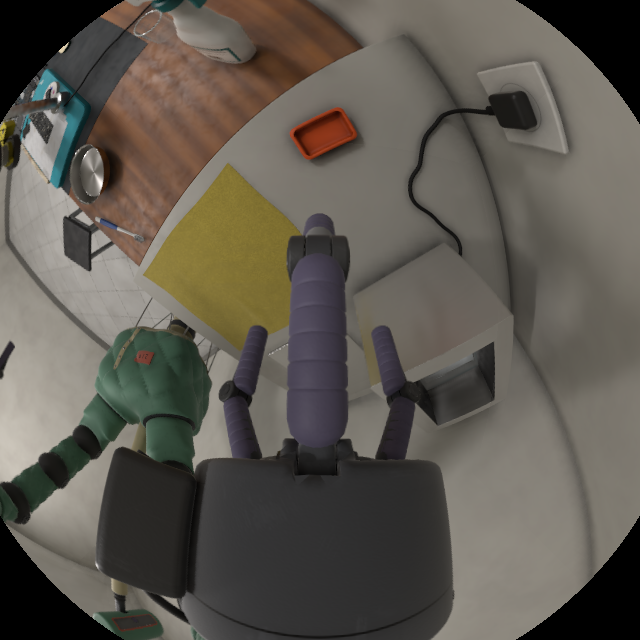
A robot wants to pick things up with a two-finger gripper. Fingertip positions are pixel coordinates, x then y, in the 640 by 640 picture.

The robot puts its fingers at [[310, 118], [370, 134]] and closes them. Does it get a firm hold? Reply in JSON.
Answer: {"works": false, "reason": "finger_hits_object"}

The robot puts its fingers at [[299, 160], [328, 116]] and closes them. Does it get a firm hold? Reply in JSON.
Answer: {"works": false, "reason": "finger_hits_object"}

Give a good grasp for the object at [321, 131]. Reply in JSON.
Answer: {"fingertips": [[309, 111], [336, 156]]}

